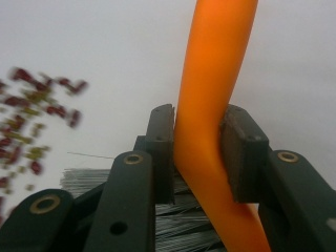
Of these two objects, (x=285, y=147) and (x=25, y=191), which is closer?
(x=285, y=147)

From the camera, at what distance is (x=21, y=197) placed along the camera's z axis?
181 millimetres

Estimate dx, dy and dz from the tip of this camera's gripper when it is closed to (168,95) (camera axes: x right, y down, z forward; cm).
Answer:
(-1.4, -3.2, 7.4)

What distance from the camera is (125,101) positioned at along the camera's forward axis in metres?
0.20

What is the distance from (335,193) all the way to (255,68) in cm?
13.7

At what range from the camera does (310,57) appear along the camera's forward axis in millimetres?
164

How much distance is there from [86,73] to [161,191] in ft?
0.60

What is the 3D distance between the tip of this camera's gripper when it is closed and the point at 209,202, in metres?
0.03

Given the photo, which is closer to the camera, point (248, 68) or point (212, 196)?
point (212, 196)

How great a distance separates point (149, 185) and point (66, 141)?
155 mm

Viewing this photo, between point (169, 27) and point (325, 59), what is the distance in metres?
0.14

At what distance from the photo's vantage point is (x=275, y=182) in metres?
0.07

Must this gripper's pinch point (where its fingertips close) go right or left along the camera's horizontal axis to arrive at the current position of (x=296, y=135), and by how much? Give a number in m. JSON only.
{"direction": "right", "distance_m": 0.067}

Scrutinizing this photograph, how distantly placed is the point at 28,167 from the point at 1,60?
16.9cm

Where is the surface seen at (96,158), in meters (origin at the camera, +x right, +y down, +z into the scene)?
(-0.055, 0.025, 0.178)

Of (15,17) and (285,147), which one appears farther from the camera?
(15,17)

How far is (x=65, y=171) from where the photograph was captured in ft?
0.59

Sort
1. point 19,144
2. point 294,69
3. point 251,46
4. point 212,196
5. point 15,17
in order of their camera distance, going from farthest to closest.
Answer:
point 15,17
point 19,144
point 251,46
point 294,69
point 212,196

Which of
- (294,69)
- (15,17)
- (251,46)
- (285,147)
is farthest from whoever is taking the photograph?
(15,17)

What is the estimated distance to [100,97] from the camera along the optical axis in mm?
207

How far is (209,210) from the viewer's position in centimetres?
9.6

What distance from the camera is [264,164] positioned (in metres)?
0.07

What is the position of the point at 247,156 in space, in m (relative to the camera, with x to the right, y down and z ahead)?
(0.027, 0.010, 0.075)

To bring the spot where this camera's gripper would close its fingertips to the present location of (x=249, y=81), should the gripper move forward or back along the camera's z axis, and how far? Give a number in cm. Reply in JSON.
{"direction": "forward", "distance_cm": 5.8}

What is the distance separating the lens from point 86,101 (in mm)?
210

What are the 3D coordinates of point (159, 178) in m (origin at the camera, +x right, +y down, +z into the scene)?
(-0.003, 0.018, 0.079)

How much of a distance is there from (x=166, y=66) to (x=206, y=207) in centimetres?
13.7
